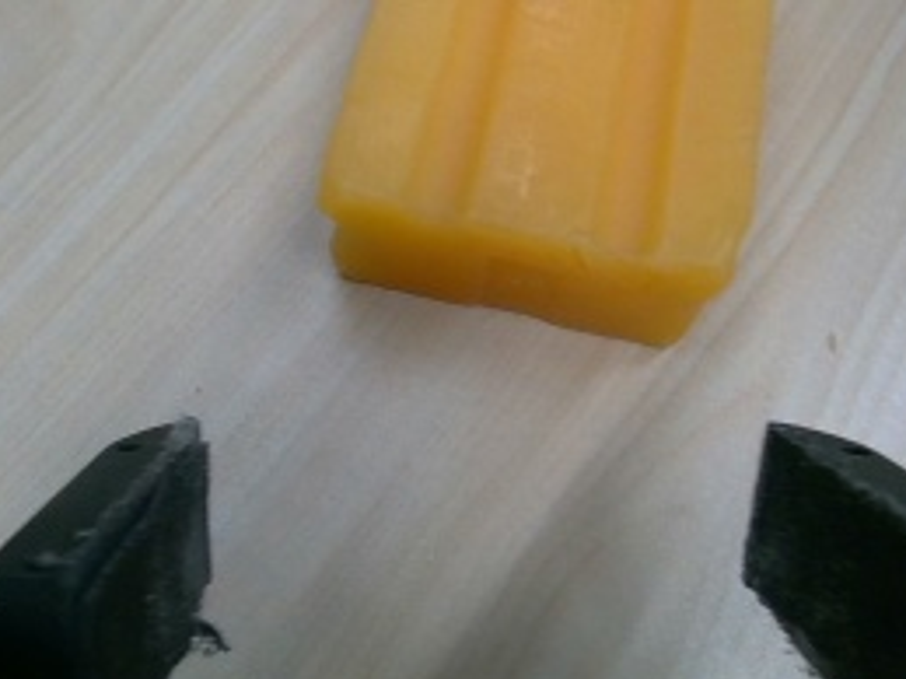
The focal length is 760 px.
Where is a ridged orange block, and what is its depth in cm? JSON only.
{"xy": [543, 159], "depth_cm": 12.8}
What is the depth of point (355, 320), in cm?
15.1
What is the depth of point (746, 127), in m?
0.130
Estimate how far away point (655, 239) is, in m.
0.124
